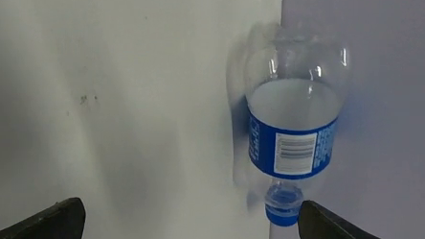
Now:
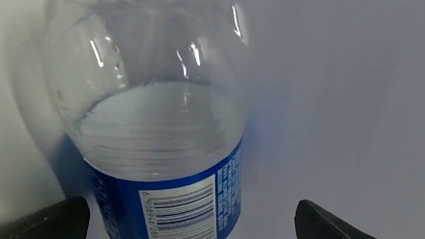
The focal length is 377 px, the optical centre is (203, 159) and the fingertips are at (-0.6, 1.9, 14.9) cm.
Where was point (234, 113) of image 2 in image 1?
[335, 101]
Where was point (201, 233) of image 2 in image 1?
[302, 165]
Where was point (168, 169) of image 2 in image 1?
[292, 124]
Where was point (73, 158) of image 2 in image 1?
[242, 111]
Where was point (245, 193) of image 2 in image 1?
[335, 150]
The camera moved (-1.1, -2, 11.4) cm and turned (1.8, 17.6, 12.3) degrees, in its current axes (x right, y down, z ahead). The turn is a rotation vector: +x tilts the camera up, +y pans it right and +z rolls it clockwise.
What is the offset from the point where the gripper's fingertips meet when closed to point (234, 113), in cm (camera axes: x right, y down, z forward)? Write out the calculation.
Same point in image 1: (335, 101)
Lens distortion: small
With the camera's turn undone = (335, 101) rotated by (-1.8, -17.6, -12.3) degrees = (202, 102)
Shift in x = 202 - 234 = -32 px
Pixels from centre = 202 - 203 = -1 px
Depth = (focal length × move right - pixels from centre × move ahead) / shift = (377 × (-1.1) - (-1) × 11.4) / (-32) = (-414.7 - (-11.4)) / (-32) = -403.3 / (-32) = 12.6 cm
Right of the camera = (x - centre x) × depth / focal length = (234 - 203) × 12.6 / 377 = 1.0 cm
Down from the camera = (y - centre y) × depth / focal length = (113 - 159) × 12.6 / 377 = -1.5 cm
From the fingertips = (right, down, depth) - fingertips = (1.0, -1.5, 12.6) - (-0.6, 1.9, 14.9) = (1.6, -3.4, -2.3) cm
Would closing now pinch that exact spot? no
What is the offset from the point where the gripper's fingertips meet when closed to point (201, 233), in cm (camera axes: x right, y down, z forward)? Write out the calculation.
Same point in image 1: (302, 165)
Lens distortion: small
With the camera's turn undone = (302, 165) rotated by (-1.8, -17.6, -12.3) degrees = (185, 168)
Shift in y = 168 - 233 = -65 px
Pixels from centre = 168 - 159 = 9 px
Depth = (focal length × move down - pixels from centre × move ahead) / shift = (377 × (-2) - 9 × 11.4) / (-65) = (-754 - 102.6) / (-65) = -856.6 / (-65) = 13.2 cm
Right of the camera = (x - centre x) × depth / focal length = (201 - 203) × 13.2 / 377 = -0.1 cm
Down from the camera = (y - centre y) × depth / focal length = (233 - 159) × 13.2 / 377 = 2.6 cm
From the fingertips = (right, down, depth) - fingertips = (-0.1, 2.6, 13.2) - (-0.6, 1.9, 14.9) = (0.5, 0.7, -1.7) cm
Would closing now pinch that exact spot? yes
